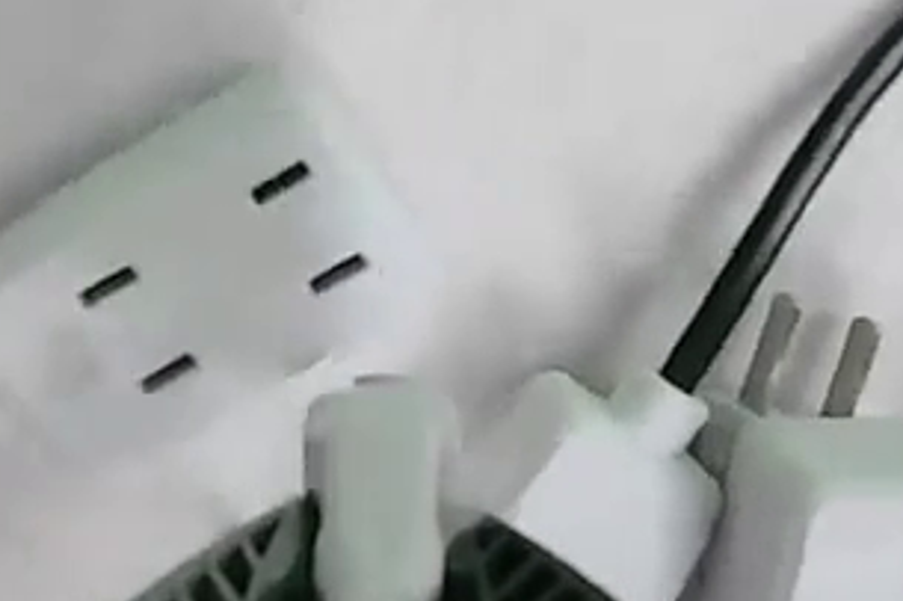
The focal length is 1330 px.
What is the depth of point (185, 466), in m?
0.180
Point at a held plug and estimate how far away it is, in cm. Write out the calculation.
Pixel: (374, 549)
Opposite edges: (318, 599), (436, 599)
Size in pixels = 436 - 318 = 118 px
Real size ~ 1.1 cm
Distance = focal length * real size / size in pixels = 1330 * 1.1 / 118 = 12.4 cm
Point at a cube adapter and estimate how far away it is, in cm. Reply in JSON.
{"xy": [848, 581], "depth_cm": 16.2}
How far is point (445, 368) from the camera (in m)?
0.183
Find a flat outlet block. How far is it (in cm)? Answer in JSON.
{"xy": [176, 279], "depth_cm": 15.8}
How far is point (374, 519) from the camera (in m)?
0.122
